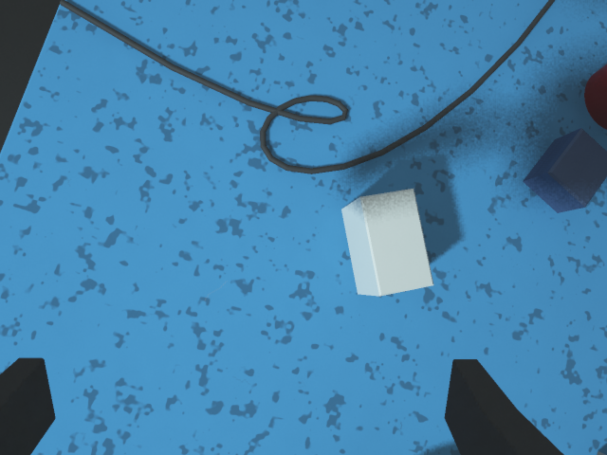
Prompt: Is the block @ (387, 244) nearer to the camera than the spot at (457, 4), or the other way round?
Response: The block @ (387, 244) is closest.

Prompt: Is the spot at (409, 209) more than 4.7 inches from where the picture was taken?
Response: Yes

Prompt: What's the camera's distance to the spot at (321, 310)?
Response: Somewhere near 10.6 inches.

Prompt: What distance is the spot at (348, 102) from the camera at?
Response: 11.3 inches, roughly.

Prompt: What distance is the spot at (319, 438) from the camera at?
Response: 10.2 inches from the camera.

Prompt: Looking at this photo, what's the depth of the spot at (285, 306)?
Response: 10.5 inches or so.

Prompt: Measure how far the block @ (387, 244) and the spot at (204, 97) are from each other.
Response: Looks like 5.5 inches.

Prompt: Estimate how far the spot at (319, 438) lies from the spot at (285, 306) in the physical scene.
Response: I get 3.0 inches.

